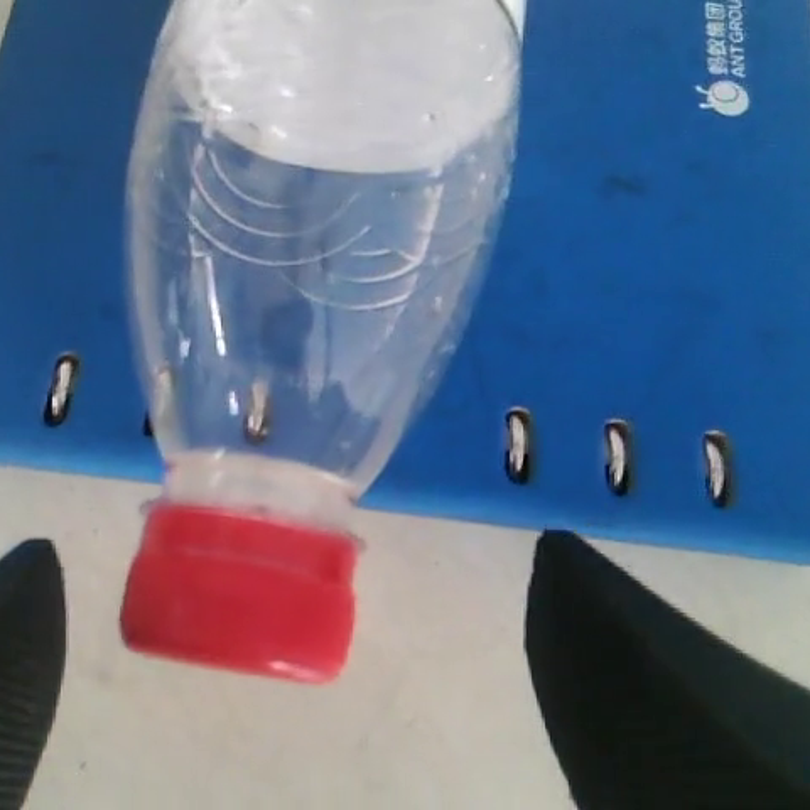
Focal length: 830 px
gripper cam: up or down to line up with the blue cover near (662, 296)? up
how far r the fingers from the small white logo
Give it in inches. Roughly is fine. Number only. 6
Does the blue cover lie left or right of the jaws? right
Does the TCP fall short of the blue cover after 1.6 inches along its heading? Yes
